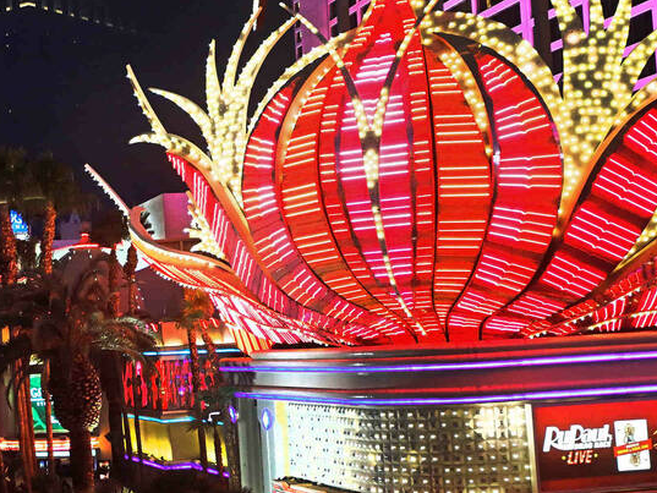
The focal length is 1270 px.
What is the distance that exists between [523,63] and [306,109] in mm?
4118

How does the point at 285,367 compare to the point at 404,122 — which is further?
the point at 285,367

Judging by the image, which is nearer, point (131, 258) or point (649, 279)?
point (649, 279)

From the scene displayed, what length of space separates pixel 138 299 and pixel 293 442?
23.2 metres

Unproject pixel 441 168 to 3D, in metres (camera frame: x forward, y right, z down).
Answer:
(23.71, 2.04, -1.44)

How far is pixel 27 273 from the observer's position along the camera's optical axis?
36868 mm

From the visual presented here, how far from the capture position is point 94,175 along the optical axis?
1268 inches

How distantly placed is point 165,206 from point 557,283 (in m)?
34.1

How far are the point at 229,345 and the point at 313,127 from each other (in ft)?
68.6

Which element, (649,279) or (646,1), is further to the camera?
(646,1)

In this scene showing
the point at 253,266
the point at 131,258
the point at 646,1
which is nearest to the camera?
the point at 253,266

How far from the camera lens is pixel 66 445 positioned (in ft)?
220

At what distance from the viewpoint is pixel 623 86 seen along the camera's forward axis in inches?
950

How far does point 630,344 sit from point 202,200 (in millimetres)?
10212

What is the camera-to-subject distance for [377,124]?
23344 mm

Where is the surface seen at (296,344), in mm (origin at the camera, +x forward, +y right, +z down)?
(32051, -813, 2464)

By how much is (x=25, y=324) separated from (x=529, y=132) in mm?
16784

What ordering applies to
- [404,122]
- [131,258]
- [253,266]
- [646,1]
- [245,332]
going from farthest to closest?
[646,1] > [131,258] > [245,332] > [253,266] > [404,122]

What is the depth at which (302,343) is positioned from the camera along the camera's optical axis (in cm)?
3193

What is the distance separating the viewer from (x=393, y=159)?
24.0 metres

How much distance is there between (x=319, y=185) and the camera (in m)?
24.7

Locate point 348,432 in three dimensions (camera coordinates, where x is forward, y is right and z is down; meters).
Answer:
(27.63, 0.40, 4.02)

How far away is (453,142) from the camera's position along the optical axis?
77.8 ft
